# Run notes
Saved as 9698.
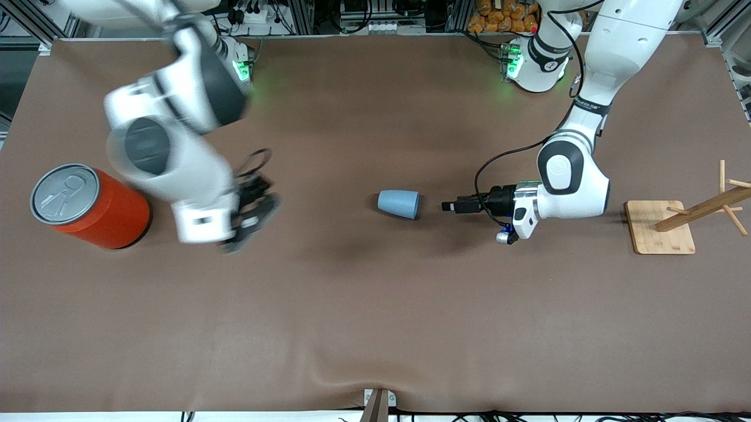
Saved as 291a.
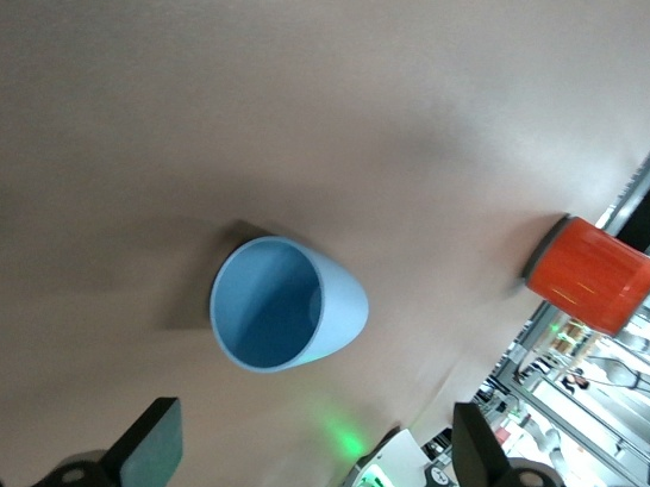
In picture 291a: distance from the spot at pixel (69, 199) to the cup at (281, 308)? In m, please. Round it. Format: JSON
{"estimate_m": 0.19}
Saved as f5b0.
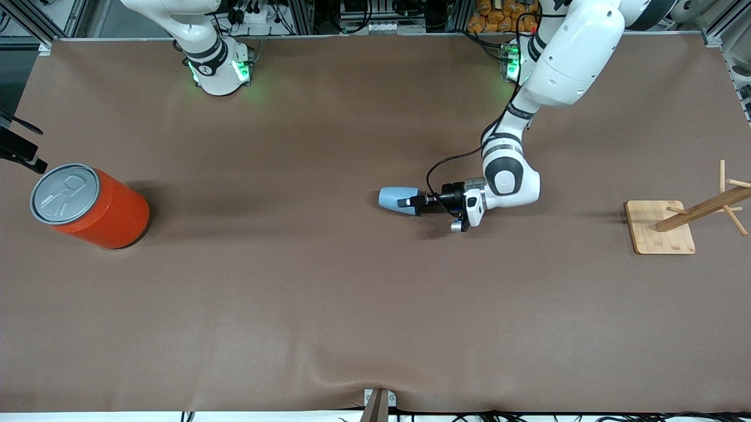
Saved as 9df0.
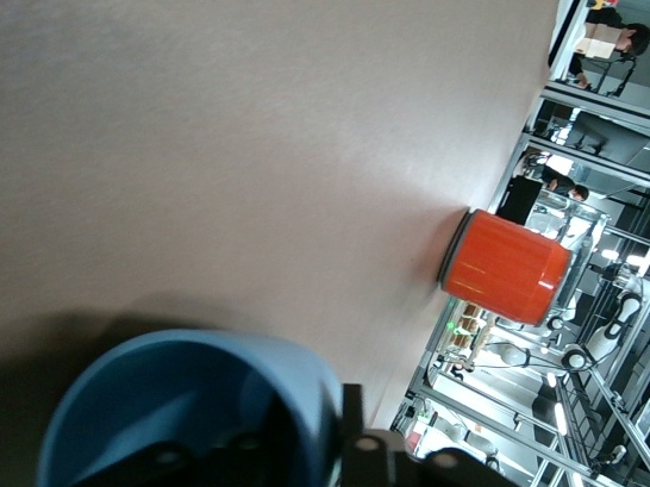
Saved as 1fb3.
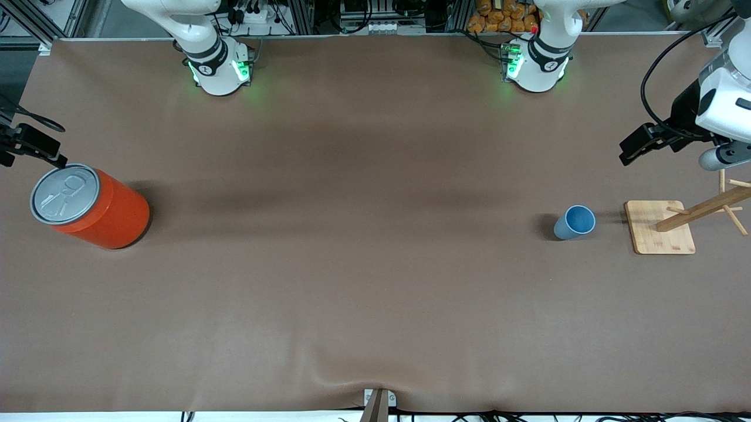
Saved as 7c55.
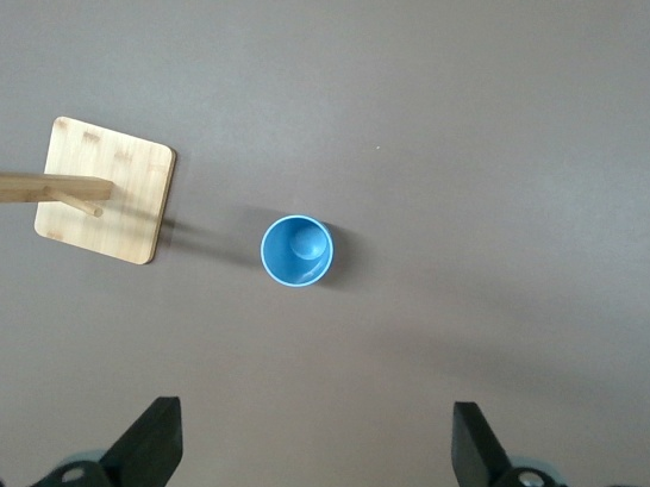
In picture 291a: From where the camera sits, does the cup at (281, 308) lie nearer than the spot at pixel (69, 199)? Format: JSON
{"estimate": false}
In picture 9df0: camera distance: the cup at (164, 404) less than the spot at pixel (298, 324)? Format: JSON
{"estimate": true}
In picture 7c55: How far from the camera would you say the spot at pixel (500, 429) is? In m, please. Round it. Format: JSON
{"estimate_m": 0.61}
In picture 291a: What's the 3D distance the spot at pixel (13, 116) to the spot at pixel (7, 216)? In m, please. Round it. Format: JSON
{"estimate_m": 0.04}
